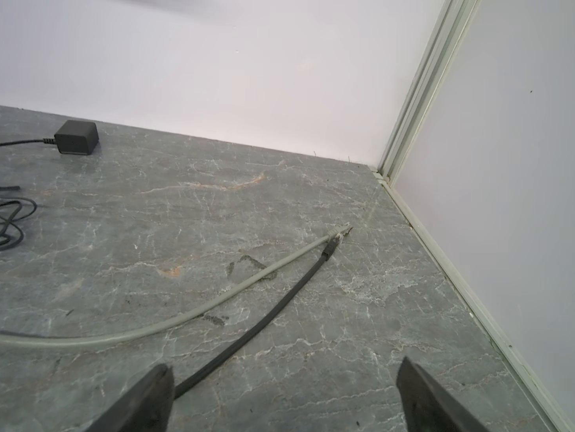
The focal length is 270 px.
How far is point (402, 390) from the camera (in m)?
0.096
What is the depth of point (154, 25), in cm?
41.1
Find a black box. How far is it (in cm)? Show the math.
Position in the image: (76, 138)
Edges: (75, 154), (77, 120)
Size in pixels = sqrt((77 - 75)^2 + (154 - 120)^2) = 34 px
Actual size: about 4.7 cm
Depth = focal length * actual size / size in pixels = 270 * 4.7 / 34 = 37.3 cm
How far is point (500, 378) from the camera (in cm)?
23.2
